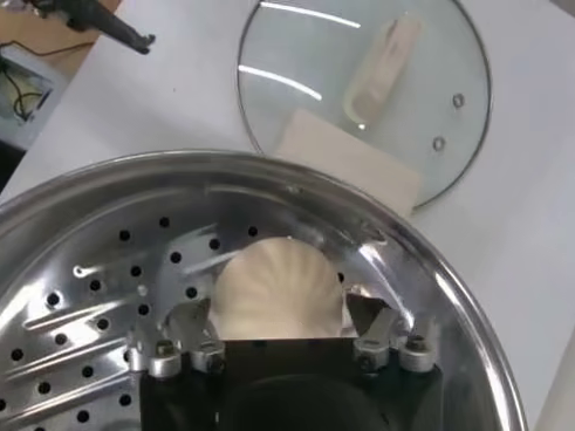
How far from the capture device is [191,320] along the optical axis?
176mm

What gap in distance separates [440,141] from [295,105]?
0.544 ft

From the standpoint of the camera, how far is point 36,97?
905mm

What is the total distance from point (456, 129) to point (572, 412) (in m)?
0.330

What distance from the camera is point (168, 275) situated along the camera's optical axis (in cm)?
23.2

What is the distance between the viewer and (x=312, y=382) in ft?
0.441

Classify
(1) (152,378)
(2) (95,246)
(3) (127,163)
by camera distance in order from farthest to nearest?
(2) (95,246) → (3) (127,163) → (1) (152,378)

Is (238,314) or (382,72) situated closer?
(238,314)

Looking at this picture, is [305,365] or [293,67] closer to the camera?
[305,365]

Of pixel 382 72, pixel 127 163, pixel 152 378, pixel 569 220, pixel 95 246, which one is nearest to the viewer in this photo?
pixel 152 378

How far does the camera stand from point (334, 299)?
231 mm

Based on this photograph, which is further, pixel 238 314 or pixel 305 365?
pixel 238 314

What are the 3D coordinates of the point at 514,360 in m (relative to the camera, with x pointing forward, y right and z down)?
(0.421, 0.244, 0.156)

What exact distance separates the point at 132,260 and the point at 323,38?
1.050 ft

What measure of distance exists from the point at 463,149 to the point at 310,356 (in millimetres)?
362

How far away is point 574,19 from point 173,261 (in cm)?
54.9

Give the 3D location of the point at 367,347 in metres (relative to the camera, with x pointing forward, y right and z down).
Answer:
(0.153, 0.031, 0.052)

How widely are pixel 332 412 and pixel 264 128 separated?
12.59 inches

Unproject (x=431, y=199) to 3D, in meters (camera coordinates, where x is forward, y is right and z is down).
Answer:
(0.425, 0.155, -0.017)

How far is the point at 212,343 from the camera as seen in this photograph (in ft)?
0.506

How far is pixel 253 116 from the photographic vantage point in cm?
40.0

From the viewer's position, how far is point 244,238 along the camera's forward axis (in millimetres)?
236

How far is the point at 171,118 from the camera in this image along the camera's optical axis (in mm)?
385
